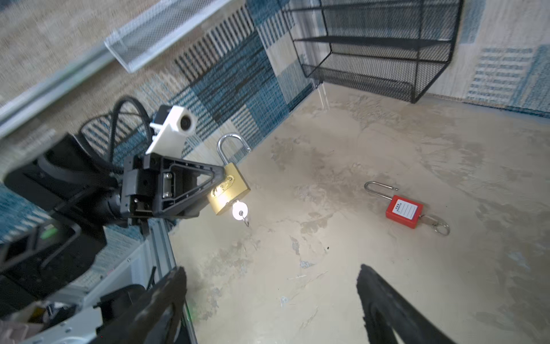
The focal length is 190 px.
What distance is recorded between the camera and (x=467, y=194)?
32.7cm

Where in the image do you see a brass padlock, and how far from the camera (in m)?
[229,191], 0.221 m

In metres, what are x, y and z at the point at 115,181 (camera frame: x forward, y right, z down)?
(0.250, -0.203, 0.014)

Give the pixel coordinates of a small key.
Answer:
(239, 210)

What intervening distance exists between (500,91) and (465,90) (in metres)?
0.052

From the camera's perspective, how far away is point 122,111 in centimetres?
47.1

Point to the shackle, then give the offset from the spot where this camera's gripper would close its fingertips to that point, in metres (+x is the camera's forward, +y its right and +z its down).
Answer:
(231, 145), offset (0.578, -0.141, -0.128)

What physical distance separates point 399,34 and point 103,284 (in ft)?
3.310

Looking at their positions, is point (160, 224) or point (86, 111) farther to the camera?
point (160, 224)

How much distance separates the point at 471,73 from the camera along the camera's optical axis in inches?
15.89

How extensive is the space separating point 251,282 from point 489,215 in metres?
0.420

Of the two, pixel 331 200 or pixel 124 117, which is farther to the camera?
pixel 124 117

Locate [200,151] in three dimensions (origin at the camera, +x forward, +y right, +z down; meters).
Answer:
(0.619, -0.230, -0.054)

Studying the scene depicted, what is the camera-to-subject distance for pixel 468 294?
0.261 m

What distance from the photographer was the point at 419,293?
0.282 metres

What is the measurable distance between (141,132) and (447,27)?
708mm

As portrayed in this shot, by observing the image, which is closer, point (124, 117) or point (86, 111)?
point (86, 111)

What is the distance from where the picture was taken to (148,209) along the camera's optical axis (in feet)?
0.731

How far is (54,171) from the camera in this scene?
20.1 cm

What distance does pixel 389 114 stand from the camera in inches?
19.31
